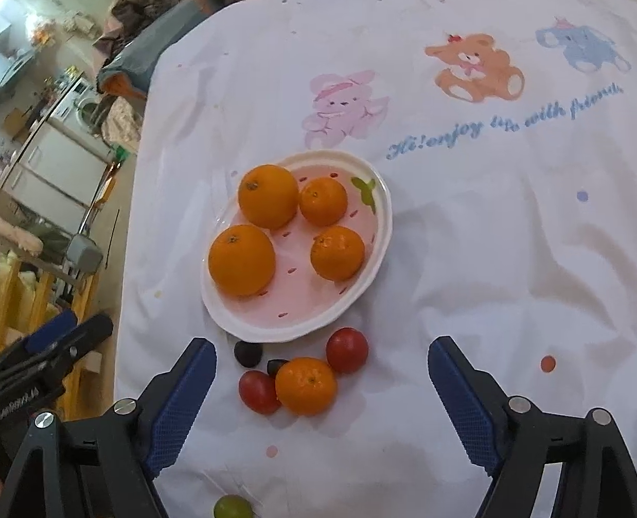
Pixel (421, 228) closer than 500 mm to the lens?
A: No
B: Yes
B
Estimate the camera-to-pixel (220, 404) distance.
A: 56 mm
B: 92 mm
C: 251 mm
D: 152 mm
C
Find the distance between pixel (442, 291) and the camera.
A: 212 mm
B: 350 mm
A
